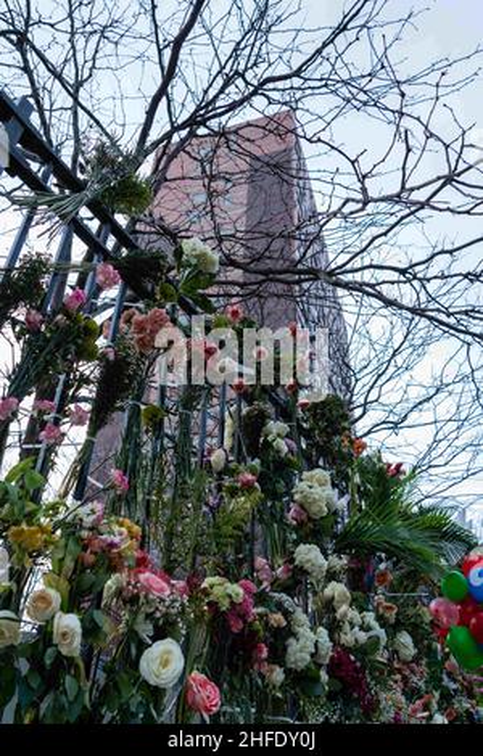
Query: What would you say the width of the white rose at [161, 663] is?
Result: ~0.09 m
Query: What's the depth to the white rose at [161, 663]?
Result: ~1.39 m
